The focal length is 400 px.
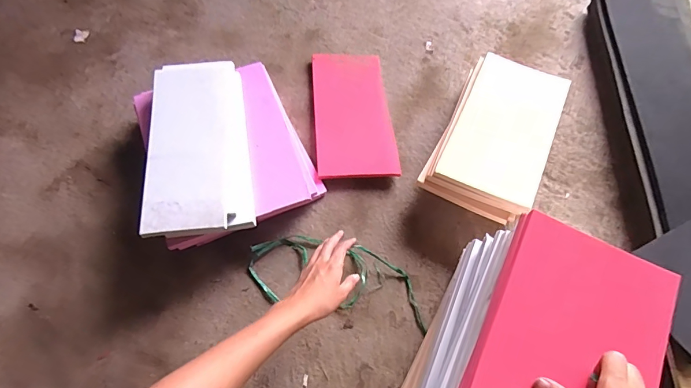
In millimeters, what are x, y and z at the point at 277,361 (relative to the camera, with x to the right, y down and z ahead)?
(-100, 245, 581)

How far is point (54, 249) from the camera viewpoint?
2.064 ft

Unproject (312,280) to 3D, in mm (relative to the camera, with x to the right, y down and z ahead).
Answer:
(-40, 105, 484)

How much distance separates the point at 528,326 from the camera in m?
0.39

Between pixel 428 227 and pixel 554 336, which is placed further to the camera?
pixel 428 227

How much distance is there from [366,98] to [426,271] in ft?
1.18

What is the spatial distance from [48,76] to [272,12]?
467 millimetres

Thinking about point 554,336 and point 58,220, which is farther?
point 58,220

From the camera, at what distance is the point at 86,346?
0.57m

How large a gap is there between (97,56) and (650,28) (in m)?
1.13

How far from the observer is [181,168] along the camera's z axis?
585mm

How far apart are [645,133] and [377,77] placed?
1.611 feet

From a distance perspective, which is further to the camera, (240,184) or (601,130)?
(601,130)

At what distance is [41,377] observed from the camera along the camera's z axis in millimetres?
555

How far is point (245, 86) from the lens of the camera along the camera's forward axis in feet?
2.27

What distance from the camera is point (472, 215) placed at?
26.00 inches

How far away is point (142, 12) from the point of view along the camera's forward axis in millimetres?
869

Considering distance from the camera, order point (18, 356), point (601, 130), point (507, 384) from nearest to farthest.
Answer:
1. point (507, 384)
2. point (18, 356)
3. point (601, 130)

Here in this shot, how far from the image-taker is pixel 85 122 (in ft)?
2.41

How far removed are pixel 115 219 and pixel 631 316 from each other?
27.54 inches

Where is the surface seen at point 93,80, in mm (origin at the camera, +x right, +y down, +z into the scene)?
(-499, -225, 786)

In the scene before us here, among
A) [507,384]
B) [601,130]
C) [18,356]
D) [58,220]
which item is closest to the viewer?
[507,384]

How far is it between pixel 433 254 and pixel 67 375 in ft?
1.86
